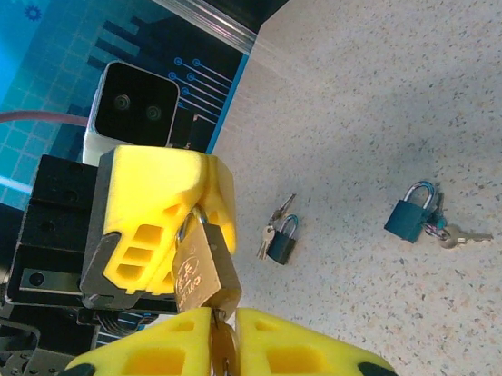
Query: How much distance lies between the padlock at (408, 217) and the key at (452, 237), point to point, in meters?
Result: That's roughly 0.029 meters.
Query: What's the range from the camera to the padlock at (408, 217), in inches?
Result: The depth is 9.4 inches.
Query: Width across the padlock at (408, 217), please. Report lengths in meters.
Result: Roughly 0.022 meters.
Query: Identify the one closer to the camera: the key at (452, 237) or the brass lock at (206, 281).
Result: the brass lock
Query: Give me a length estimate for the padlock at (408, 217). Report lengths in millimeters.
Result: Approximately 44 millimeters.
